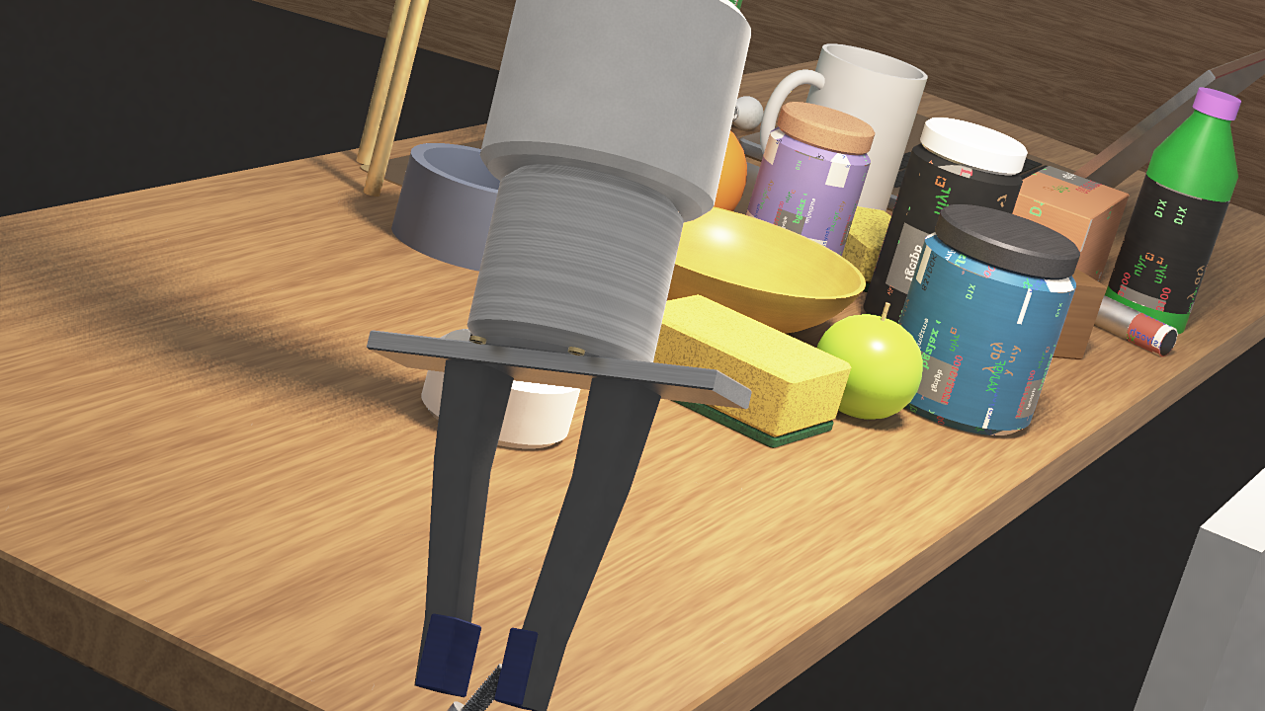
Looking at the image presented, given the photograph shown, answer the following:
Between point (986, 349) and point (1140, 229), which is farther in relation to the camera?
point (1140, 229)

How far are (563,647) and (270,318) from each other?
640 millimetres

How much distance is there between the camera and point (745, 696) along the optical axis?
114.9 centimetres

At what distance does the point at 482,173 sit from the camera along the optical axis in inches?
64.24

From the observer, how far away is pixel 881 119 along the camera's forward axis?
6.178 feet

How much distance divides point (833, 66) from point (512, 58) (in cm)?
110.3

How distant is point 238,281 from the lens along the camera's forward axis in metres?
1.431

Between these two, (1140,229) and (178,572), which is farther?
(1140,229)

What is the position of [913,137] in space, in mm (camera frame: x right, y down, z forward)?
(227, -176, 2190)

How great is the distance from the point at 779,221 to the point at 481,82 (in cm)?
311.3

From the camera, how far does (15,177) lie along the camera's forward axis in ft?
11.626

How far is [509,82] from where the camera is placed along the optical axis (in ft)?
2.620

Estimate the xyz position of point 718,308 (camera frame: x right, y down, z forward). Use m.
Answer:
(0.047, -0.026, 1.483)

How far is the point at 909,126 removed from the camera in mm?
1905

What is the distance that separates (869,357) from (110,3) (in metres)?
3.329

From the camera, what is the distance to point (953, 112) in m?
2.401

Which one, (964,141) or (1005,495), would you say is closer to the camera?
(1005,495)
